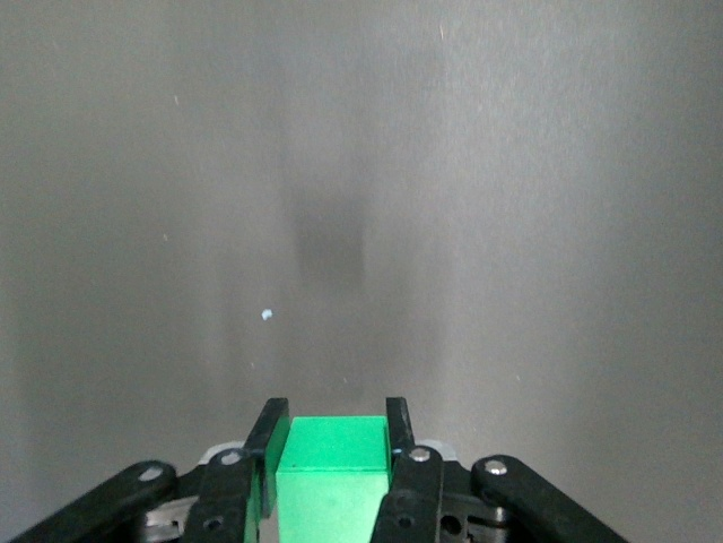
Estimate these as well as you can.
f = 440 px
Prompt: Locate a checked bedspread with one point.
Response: No checked bedspread in view, so I can't say.

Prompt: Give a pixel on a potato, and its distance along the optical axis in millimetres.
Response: I can't find the potato in this picture.

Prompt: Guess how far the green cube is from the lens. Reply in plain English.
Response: 126 mm.

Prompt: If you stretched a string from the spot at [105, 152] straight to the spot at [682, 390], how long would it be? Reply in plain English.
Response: ~350 mm

